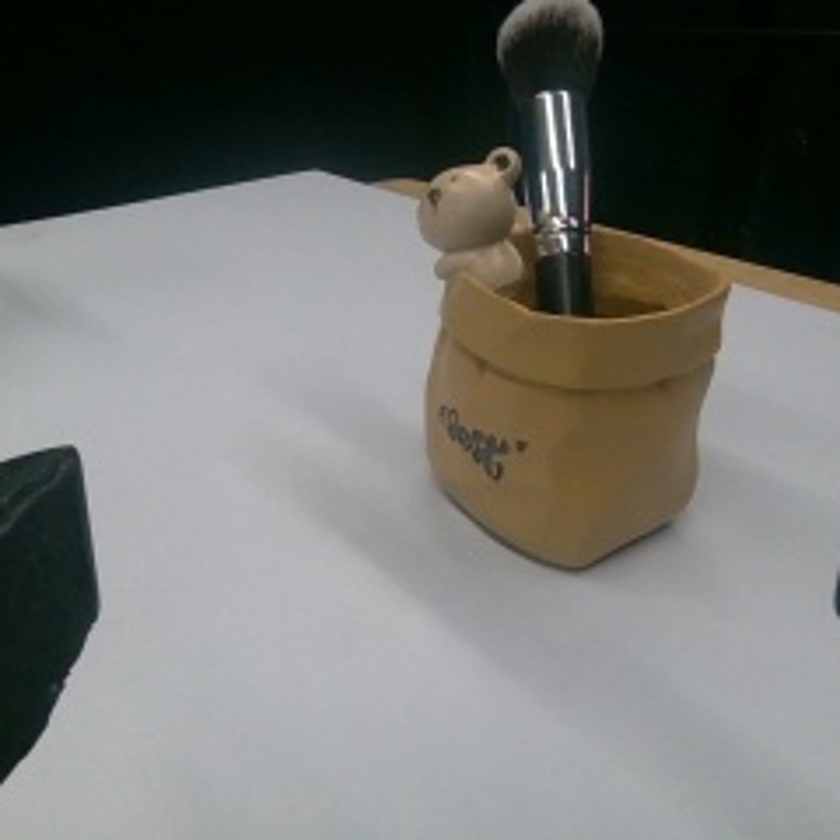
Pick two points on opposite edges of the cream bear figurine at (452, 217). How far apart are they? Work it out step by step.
Actual size ≈ 2.6 cm
Edge pixels: (418, 219), (516, 216)
Size in pixels = √((516 − 418)² + (219 − 216)²) = 98 px
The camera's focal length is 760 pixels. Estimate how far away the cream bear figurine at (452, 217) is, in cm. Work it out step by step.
Distance = focal length × actual size / size in pixels = 760 × 2.6 / 98 = 20.2 cm
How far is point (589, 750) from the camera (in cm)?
16.8
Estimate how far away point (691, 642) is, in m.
0.195
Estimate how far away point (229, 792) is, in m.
0.161
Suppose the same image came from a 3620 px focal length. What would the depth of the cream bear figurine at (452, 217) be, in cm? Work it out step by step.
Distance = focal length × actual size / size in pixels = 3620 × 2.6 / 98 = 96.0 cm
